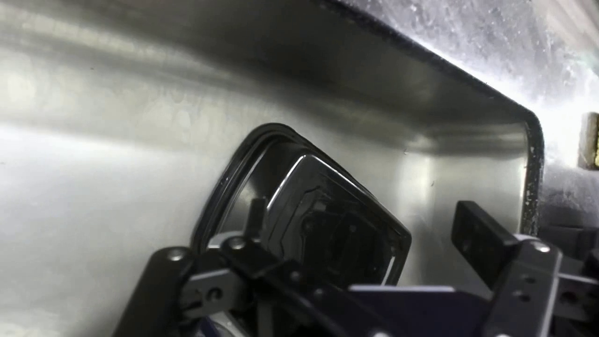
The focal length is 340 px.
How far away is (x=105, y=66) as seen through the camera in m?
0.214

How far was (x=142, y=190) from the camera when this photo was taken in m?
0.233

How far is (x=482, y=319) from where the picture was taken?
7.5cm

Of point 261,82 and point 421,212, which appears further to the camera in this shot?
point 421,212

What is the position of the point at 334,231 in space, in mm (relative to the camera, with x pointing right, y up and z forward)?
(30, -53, 293)

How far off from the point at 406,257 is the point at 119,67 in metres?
0.309

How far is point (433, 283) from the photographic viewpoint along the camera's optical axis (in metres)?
0.400

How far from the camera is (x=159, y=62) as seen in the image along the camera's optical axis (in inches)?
9.13

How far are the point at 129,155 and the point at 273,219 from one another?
107 mm

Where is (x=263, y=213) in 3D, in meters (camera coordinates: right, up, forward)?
(-0.015, -0.018, 0.142)

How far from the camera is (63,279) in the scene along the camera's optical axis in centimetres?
21.3

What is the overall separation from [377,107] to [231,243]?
0.889ft

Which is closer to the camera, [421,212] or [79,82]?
[79,82]

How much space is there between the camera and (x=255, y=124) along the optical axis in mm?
281

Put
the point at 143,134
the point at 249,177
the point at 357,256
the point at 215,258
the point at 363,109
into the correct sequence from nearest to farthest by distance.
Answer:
1. the point at 215,258
2. the point at 143,134
3. the point at 249,177
4. the point at 357,256
5. the point at 363,109

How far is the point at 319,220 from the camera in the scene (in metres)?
0.281

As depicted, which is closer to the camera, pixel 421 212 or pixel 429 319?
pixel 429 319

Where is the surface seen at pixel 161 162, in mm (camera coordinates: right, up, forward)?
(-96, 5, 239)

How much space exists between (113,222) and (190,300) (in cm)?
15.3

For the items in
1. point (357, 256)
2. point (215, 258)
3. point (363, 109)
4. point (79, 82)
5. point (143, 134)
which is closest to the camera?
point (215, 258)

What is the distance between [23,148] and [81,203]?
0.043 meters

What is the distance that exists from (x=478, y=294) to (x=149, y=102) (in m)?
0.365

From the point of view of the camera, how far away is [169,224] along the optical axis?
0.810 ft
